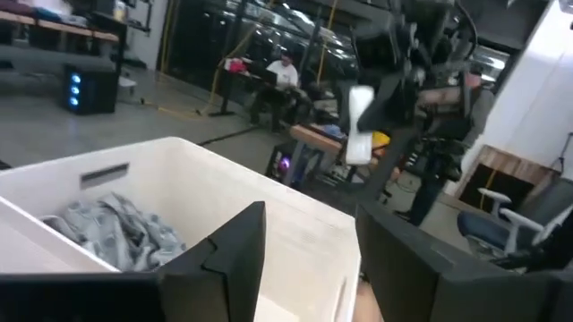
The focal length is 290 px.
To spot the cloth located at [116, 227] near the end of an edge-to-edge sweep of the photo, should the sweep begin at the left or right edge?
a. left
b. right
Answer:
b. right
Which edge of the image, left or right, is the roll located at [359, 149] closer to than the gripper is?
a. left
b. right
Answer:
b. right
In an unaltered print of this photo, which half, left or right, should you tell a friend to check for the part of the cloth located at [116, 227]?
a. left
b. right
Answer:
a. left
